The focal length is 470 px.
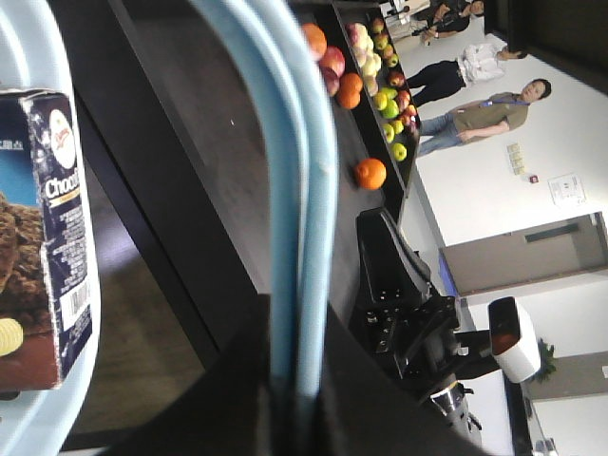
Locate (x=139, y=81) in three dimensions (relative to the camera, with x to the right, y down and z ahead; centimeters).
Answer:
(-18.5, -15.3, 56.8)

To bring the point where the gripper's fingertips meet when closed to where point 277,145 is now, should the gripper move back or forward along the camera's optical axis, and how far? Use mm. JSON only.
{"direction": "back", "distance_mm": 40}

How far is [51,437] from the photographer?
22.3 cm

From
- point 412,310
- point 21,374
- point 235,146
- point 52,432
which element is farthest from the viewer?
point 235,146

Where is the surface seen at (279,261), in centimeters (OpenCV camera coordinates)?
(-0.2, 1.0, 8.6)

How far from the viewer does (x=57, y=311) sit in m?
0.197

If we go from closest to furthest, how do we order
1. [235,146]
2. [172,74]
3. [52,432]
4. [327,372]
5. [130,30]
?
[327,372], [52,432], [130,30], [172,74], [235,146]

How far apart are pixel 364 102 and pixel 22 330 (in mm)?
1522

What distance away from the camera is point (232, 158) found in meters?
0.854

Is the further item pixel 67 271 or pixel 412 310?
pixel 412 310

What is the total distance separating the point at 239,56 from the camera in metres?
0.078

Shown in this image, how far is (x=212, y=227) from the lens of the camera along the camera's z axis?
618 millimetres

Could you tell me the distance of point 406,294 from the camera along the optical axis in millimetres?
358

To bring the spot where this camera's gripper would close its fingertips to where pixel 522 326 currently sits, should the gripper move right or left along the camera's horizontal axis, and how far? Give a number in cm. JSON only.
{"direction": "right", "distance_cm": 17.7}

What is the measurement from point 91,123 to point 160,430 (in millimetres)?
611

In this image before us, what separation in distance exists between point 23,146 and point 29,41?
3.18 inches

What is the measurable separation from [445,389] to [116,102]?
1.593 ft

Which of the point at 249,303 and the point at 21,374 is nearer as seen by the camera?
the point at 21,374

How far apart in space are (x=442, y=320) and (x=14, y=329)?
0.284 meters

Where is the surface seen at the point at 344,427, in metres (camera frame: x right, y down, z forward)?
(0.007, 0.029, 0.062)

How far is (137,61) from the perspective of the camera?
56.2 centimetres

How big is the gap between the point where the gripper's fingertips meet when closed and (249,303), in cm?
53.5

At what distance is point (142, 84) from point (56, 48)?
0.353 m

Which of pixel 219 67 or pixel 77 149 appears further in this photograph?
pixel 219 67

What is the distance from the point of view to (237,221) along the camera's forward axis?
78.5 cm

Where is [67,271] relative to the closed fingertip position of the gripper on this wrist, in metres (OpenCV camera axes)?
(-0.099, -0.002, 0.086)

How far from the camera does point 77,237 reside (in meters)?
0.214
